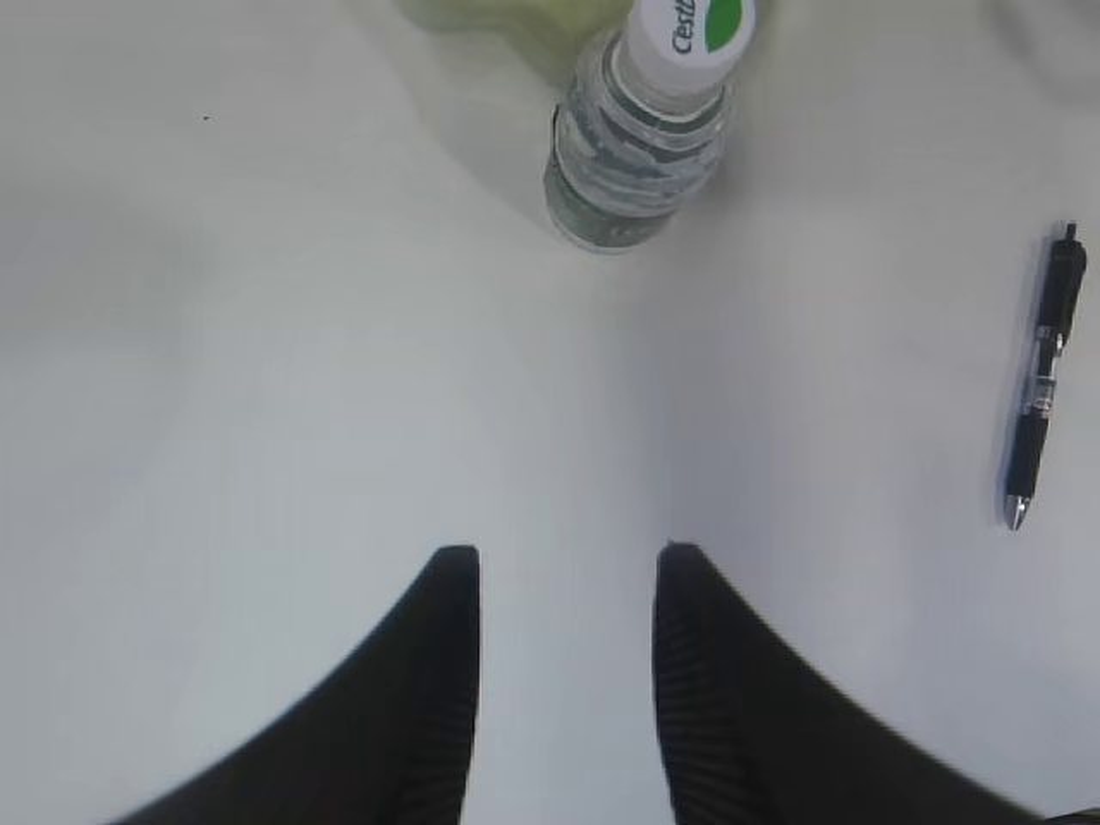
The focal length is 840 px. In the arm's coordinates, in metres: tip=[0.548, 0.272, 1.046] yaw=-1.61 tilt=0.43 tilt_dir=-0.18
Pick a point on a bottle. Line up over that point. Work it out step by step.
Bottle: pixel (647, 138)
Spot straight below the gripper: (520, 492)
Offset right in the picture ≈ 0.034 m
Offset up in the picture ≈ 0.120 m
Picture right, in the arm's axes = (cos(yaw), sin(yaw)) = (cos(-1.61), sin(-1.61)) = (-0.039, -0.999)
Picture up, in the arm's axes = (-sin(yaw), cos(yaw)) = (0.999, -0.039)
Move = offset right × picture right + offset up × picture up = 0.034 × (-0.039, -0.999) + 0.120 × (0.999, -0.039) = (0.119, -0.039) m
Goal = tip + move = (0.548, 0.272) + (0.119, -0.039) = (0.667, 0.233) m
Length of the move = √(0.119² + (-0.039)²) = 0.125 m
Lined up to begin with (within 0.02 m)? 0.125 ≥ 0.02, so no
